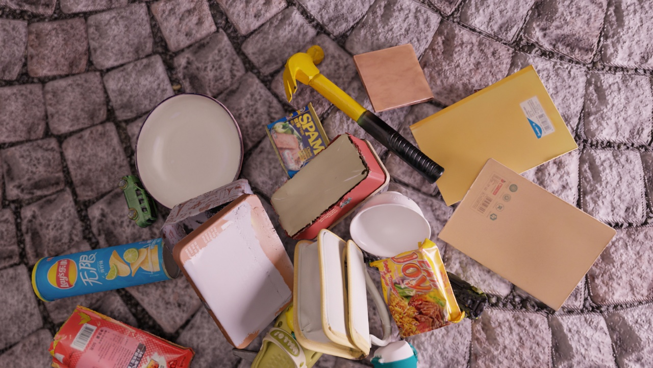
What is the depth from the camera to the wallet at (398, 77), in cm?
74.9
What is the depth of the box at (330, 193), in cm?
68.8
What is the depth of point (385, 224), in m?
0.68
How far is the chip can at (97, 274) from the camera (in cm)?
74.2
